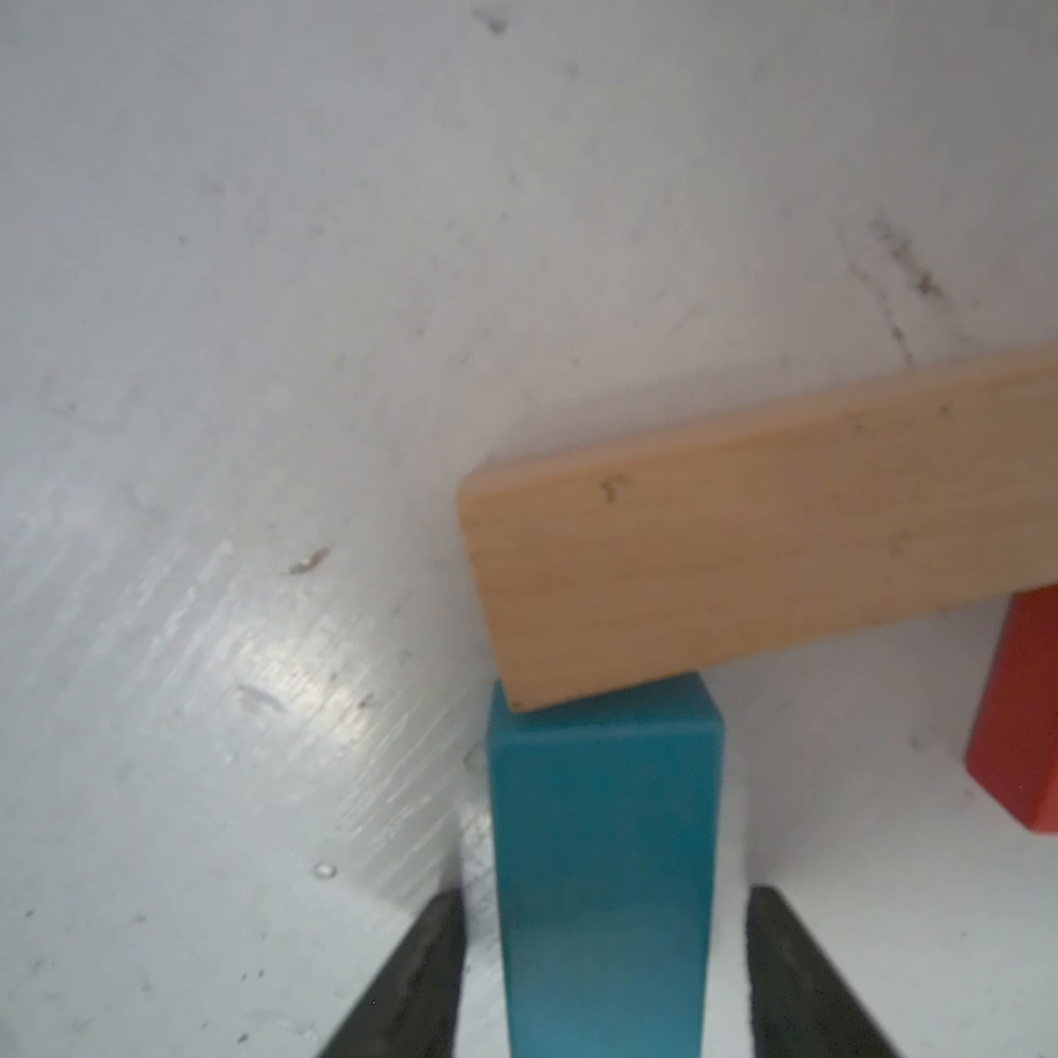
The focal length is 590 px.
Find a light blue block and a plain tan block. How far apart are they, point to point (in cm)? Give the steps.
Light blue block: pixel (602, 769), depth ≈ 7.2 cm
Plain tan block: pixel (678, 548), depth ≈ 6.8 cm
Gap in the image plane ≈ 2.6 cm
Depth gap = 7.2 - 6.8 = 0.4 cm
Straight-line distance = sqrt(gap in the image plane^2 + depth gap^2) = sqrt(2.6^2 + 0.4^2) = 2.6 cm
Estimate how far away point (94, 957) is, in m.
0.090
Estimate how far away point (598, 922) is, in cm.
7.8
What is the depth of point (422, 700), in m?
0.082
